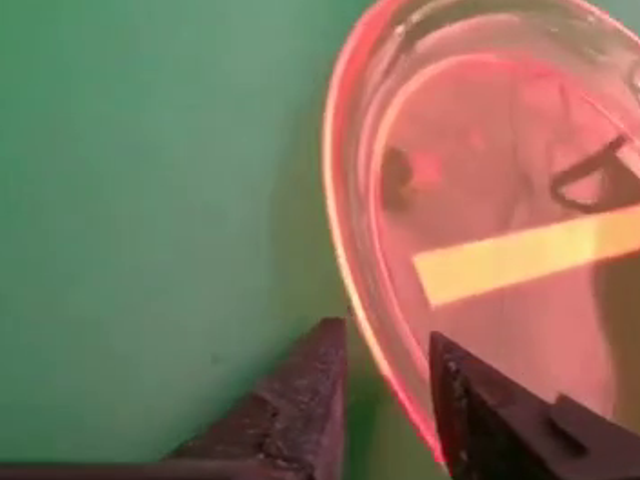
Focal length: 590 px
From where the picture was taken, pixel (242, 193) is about 114 mm away.
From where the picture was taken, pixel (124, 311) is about 98 mm away.
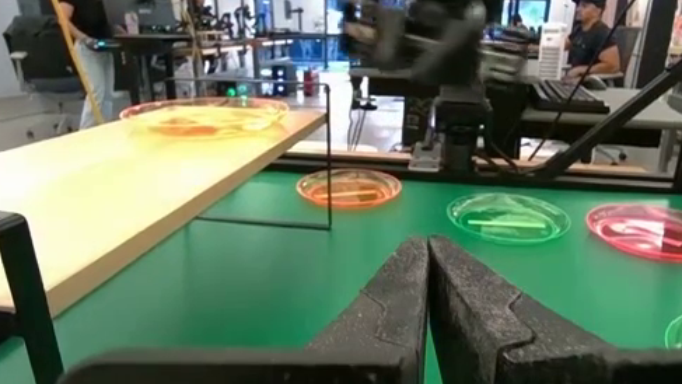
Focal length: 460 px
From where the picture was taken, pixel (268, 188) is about 723 mm away.
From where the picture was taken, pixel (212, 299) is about 444 mm away.
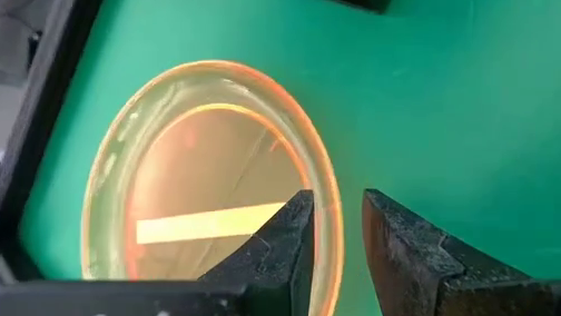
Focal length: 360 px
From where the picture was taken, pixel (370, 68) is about 138 mm away.
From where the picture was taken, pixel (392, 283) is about 79 mm away.
